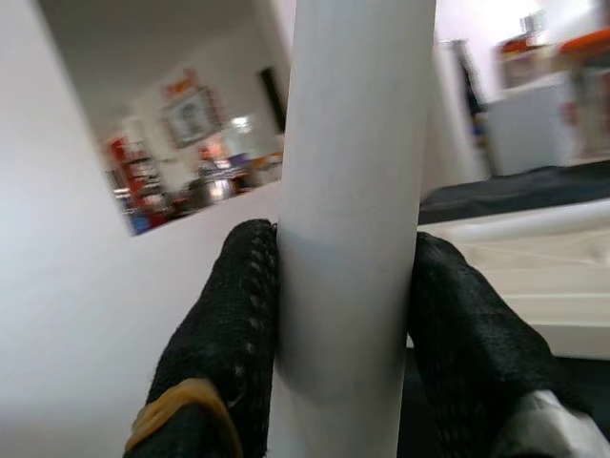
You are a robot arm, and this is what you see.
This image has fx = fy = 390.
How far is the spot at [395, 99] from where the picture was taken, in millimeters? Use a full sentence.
From where the picture was taken, the spot at [395, 99] is about 71 millimeters away.
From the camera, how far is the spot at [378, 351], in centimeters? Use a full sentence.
The estimated depth of the spot at [378, 351] from the camera is 7.9 centimeters.
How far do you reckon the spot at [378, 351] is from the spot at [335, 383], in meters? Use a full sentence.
The distance separating the spot at [378, 351] and the spot at [335, 383] is roughly 0.011 meters.
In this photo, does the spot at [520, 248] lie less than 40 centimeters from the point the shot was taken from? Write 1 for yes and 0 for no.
0
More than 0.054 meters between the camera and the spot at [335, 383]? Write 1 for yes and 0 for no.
1
